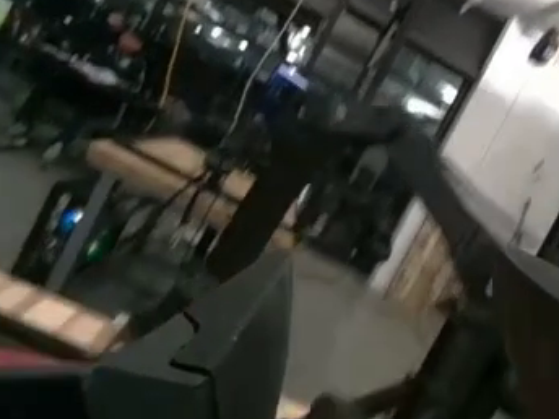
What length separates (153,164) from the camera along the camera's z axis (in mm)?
1987

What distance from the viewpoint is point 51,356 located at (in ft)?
2.136

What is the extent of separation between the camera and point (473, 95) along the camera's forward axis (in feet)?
14.871

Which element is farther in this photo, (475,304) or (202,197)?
(202,197)

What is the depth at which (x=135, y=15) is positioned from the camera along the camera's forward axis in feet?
14.399

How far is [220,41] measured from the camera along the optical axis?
4464 millimetres

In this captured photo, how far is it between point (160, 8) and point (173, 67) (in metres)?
0.484

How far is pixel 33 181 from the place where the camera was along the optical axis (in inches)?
147.61

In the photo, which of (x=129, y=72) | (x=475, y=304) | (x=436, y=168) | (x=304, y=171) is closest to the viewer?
(x=475, y=304)

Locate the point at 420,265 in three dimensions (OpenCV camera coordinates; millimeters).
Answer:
(1340, 533, 4909)

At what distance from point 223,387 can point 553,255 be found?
2.005 ft

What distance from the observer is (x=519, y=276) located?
0.295ft

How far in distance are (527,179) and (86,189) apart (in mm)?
3656

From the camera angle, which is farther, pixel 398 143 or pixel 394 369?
pixel 394 369

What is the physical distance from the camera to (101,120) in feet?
14.205

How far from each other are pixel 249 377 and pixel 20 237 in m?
3.133

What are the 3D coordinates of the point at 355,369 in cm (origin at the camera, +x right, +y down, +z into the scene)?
(46.2, 96.1, 318.5)

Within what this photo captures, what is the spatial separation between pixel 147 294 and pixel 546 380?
8.150 ft

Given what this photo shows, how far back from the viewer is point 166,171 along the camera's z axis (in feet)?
6.461

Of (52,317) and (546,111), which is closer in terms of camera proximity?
(52,317)

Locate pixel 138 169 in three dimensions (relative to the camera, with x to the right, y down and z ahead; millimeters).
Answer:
(-468, -138, 1859)

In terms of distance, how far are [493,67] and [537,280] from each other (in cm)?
495.9

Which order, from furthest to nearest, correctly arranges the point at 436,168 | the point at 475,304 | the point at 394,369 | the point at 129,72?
the point at 129,72
the point at 394,369
the point at 436,168
the point at 475,304
